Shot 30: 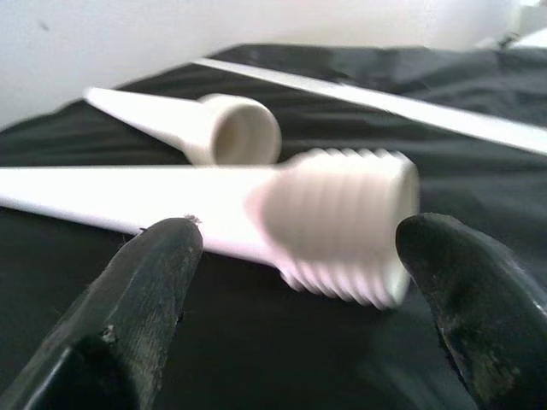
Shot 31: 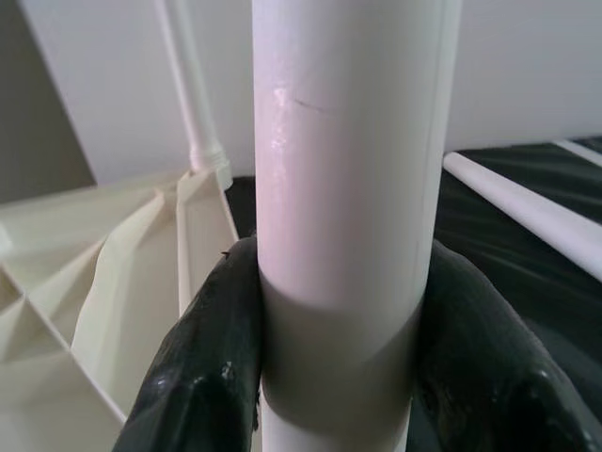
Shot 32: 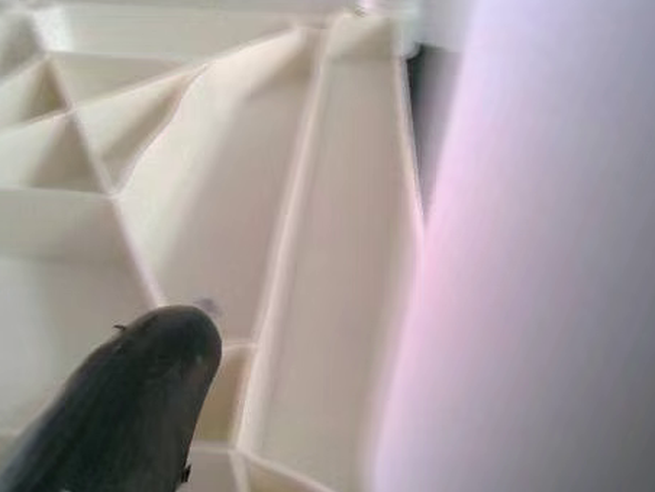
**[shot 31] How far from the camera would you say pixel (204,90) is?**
The z-distance from the camera to pixel (204,90) is 47.9cm.

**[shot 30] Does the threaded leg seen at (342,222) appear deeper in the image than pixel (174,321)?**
Yep

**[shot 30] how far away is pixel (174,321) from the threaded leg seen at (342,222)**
Going straight from the threaded leg seen at (342,222) to pixel (174,321) covers 6.0cm.

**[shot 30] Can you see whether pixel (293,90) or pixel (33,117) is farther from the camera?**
Given pixel (293,90) and pixel (33,117), the farther one from the lens is pixel (33,117).

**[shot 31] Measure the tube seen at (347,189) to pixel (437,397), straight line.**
In the real scene, the tube seen at (347,189) and pixel (437,397) are separated by 3.7cm, point to point.

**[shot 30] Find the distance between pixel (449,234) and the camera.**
The camera sees pixel (449,234) at a depth of 8.0cm.

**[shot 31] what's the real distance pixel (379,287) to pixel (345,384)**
Measured point to point, pixel (379,287) and pixel (345,384) are 2.0cm apart.

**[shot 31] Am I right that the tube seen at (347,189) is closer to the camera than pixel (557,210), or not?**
Yep

